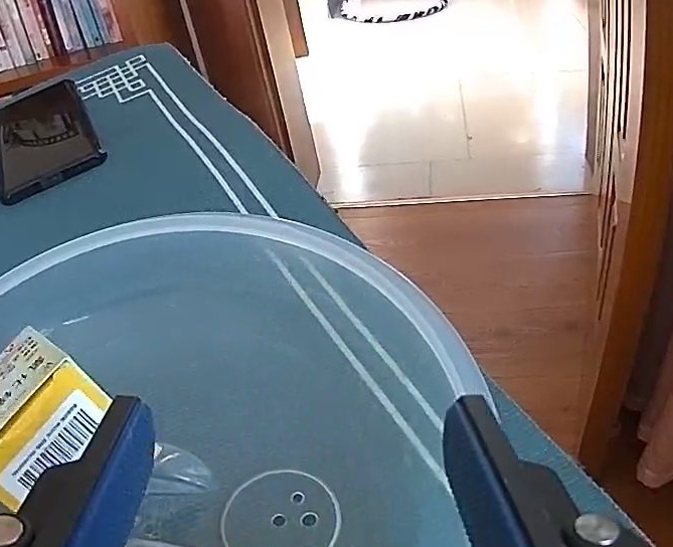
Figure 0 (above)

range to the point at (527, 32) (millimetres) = 2424
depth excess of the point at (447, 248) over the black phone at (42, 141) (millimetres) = 1015
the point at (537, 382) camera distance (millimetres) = 1077
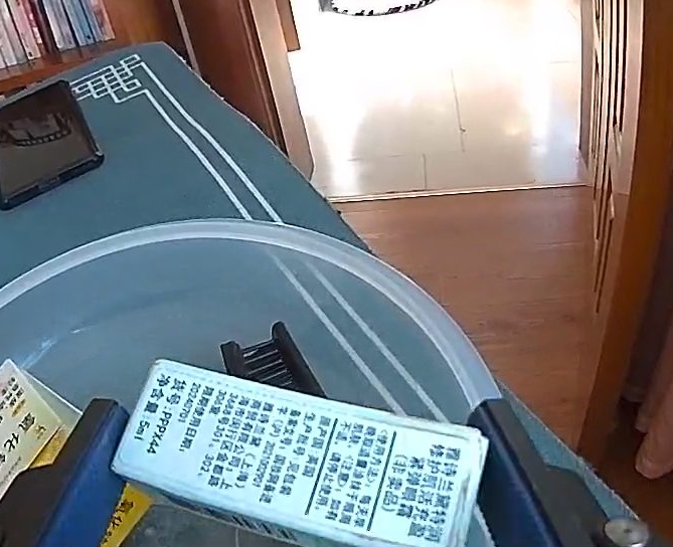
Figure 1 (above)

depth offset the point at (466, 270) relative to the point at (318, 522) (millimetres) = 1230
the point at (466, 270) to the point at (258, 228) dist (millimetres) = 1143
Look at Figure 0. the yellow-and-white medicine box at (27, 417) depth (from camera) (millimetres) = 147
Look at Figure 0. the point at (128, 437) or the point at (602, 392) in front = point at (128, 437)
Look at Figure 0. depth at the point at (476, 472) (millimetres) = 93
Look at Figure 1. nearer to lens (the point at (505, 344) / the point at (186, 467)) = point at (186, 467)
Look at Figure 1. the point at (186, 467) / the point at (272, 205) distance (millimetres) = 217
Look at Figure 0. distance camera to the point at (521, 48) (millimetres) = 2309
